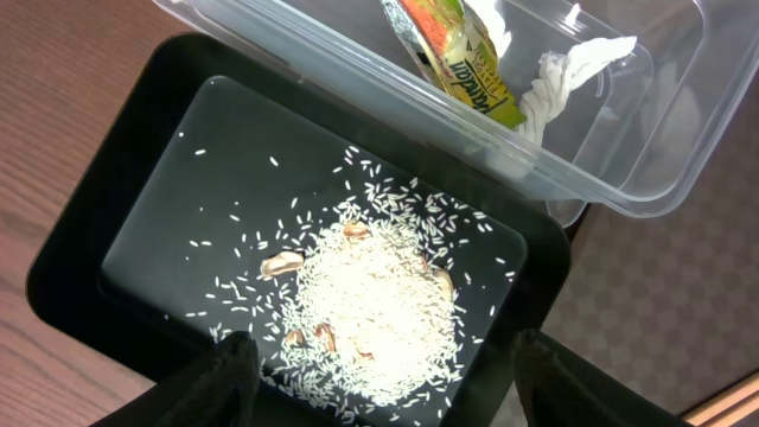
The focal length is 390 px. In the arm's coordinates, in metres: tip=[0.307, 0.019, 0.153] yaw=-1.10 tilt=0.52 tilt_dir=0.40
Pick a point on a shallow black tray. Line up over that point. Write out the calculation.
Shallow black tray: pixel (109, 316)
Going straight down, the gripper lands at: (371, 280)
Offset right in the picture ≈ -0.169 m
Offset up in the picture ≈ -0.024 m
Picture right, in the arm's axes = (cos(yaw), sin(yaw)) = (cos(-1.10), sin(-1.10)) = (0.454, -0.891)
Picture up, in the arm's axes = (-sin(yaw), cos(yaw)) = (0.891, 0.454)
Move = offset right · picture right + offset up · picture up = -0.169 · (0.454, -0.891) + (-0.024) · (0.891, 0.454) = (-0.098, 0.140) m
Target = tip + move = (0.307, 0.019) + (-0.098, 0.140) = (0.209, 0.159) m
Length of the move = √((-0.098)² + 0.140²) = 0.171 m
Lined up to begin with (within 0.02 m)? 0.171 ≥ 0.02, so no
